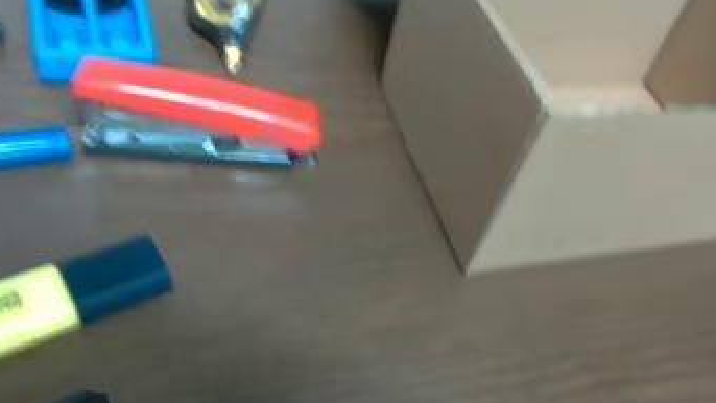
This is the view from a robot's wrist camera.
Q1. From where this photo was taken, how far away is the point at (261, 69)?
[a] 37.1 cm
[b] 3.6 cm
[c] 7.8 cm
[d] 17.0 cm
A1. a

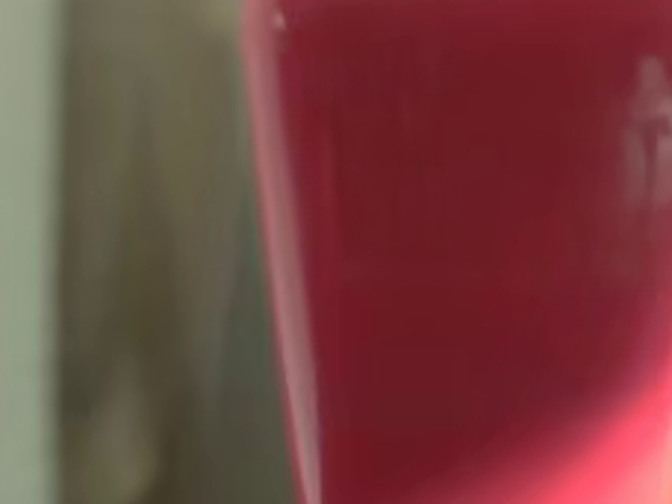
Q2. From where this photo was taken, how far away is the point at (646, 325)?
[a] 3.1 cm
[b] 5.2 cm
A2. b

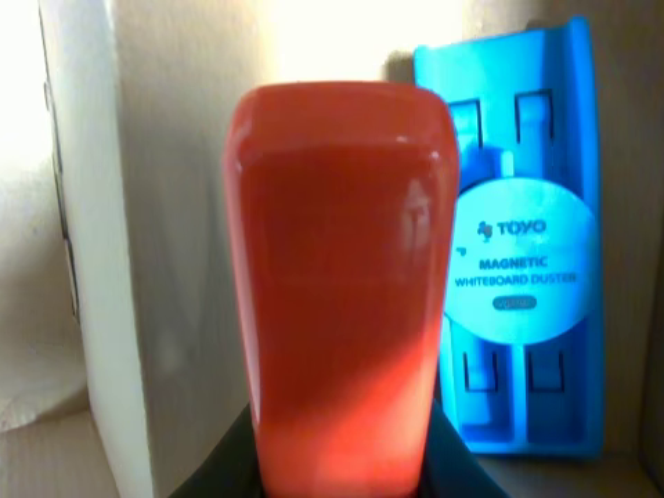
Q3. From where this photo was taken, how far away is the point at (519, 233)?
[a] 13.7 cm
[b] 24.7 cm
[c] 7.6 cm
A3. a

